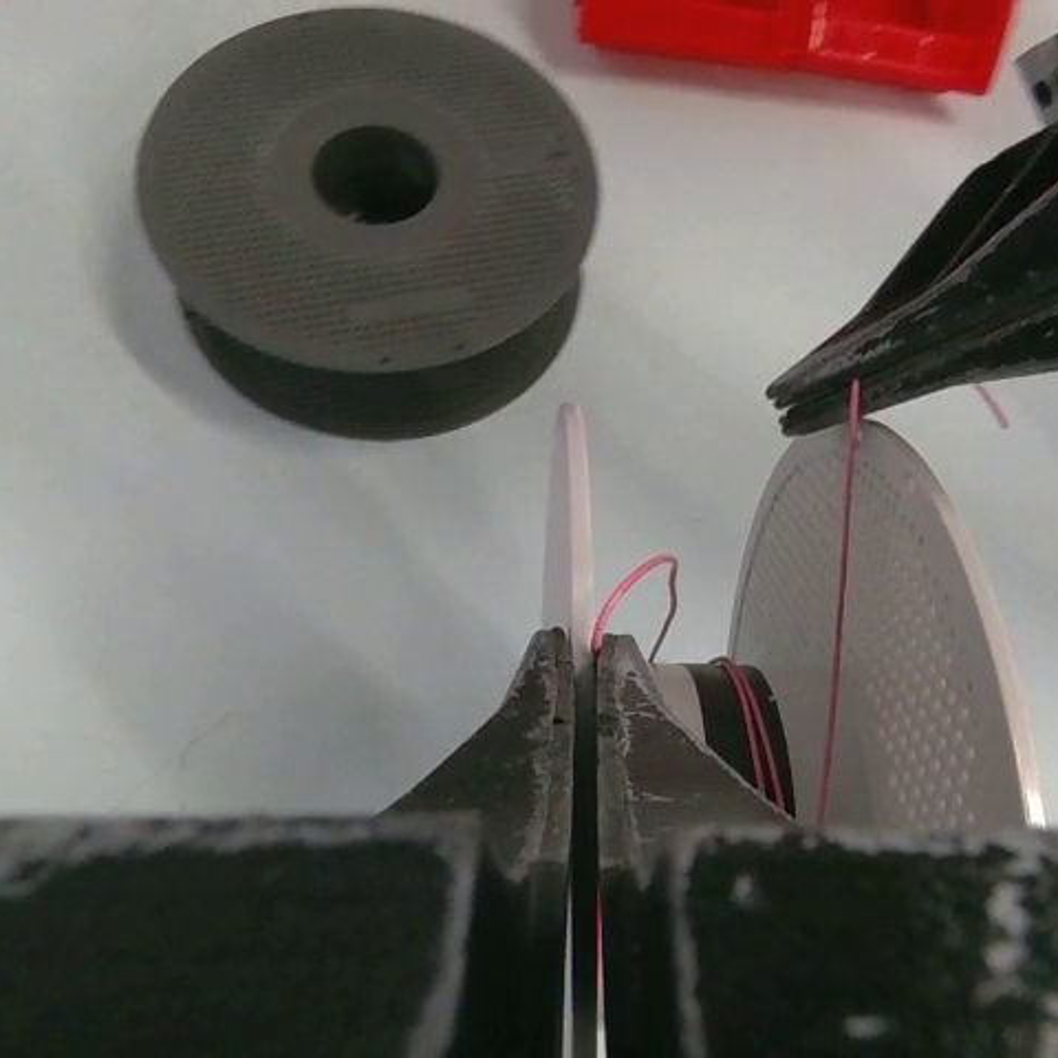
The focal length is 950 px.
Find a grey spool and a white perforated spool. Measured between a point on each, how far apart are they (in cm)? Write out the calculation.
Grey spool: pixel (364, 170), depth ≈ 43.1 cm
White perforated spool: pixel (935, 759), depth ≈ 15.6 cm
Offset across the image ≈ 26.0 cm
Depth offset = 43.1 - 15.6 = 27.5 cm
Total distance = √(offset across the image² + depth offset²) = √(26.0² + 27.5²) = 37.8 cm
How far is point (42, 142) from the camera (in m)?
0.474
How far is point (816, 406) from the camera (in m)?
0.200
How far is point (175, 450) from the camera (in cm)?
42.5
